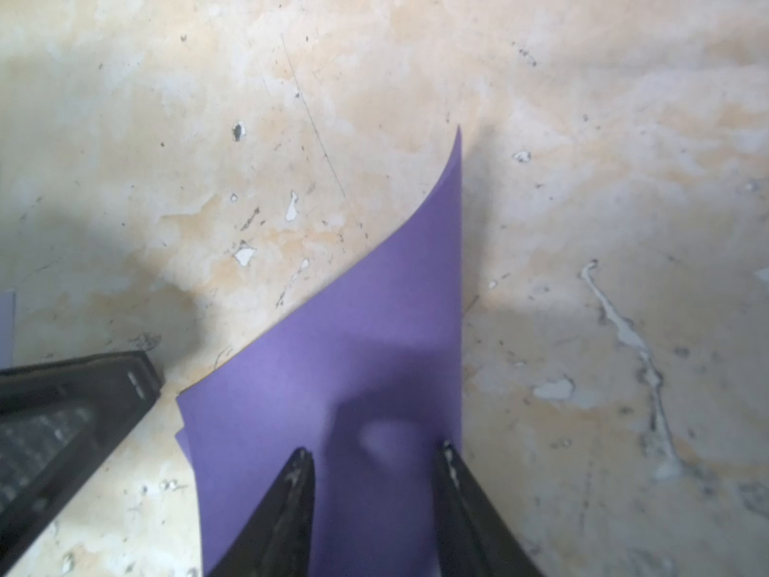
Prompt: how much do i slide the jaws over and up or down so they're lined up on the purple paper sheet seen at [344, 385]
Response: Left: 0.006m / up: 0.014m.

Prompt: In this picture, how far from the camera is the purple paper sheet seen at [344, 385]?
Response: Around 0.103m.

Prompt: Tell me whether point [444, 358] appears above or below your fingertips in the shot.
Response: Above.

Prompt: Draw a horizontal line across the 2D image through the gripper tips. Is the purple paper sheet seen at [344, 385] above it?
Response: Yes.

